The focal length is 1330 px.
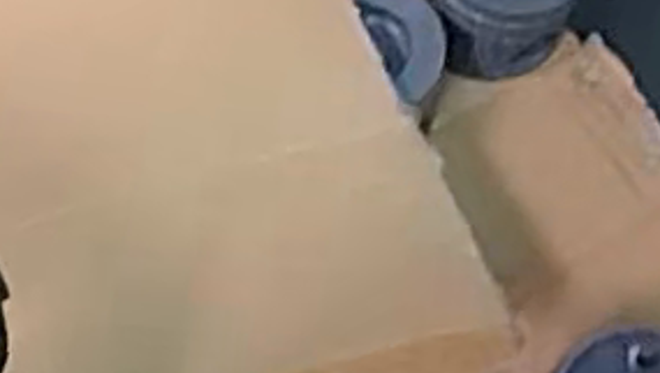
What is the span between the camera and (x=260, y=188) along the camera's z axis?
2.137 feet

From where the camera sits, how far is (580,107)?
789 mm

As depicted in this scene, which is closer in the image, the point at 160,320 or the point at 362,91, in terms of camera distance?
the point at 160,320

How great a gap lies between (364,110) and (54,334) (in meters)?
0.192

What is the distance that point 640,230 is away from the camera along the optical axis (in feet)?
2.503

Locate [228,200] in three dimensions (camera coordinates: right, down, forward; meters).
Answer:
(-0.050, 0.007, 0.648)

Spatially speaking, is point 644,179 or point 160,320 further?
point 644,179

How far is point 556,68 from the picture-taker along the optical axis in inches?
31.30

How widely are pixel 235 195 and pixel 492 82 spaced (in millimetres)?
217

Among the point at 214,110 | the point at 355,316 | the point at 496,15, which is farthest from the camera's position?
the point at 496,15

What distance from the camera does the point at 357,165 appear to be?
65.6cm

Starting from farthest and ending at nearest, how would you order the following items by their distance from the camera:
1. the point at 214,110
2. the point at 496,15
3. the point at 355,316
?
the point at 496,15 > the point at 214,110 > the point at 355,316

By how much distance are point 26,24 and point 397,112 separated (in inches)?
8.02

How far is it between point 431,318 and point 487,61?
0.220 m

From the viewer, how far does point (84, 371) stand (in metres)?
0.592

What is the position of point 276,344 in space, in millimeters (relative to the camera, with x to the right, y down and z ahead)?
(-24, 72, 604)

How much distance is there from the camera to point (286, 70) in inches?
27.07

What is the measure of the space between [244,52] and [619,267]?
245mm

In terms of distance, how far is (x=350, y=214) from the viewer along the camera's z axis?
0.643 metres

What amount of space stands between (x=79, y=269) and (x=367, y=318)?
138 mm

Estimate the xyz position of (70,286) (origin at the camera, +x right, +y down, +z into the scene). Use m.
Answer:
(-0.122, 0.047, 0.619)

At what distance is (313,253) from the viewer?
0.632 metres

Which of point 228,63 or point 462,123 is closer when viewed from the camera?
point 228,63
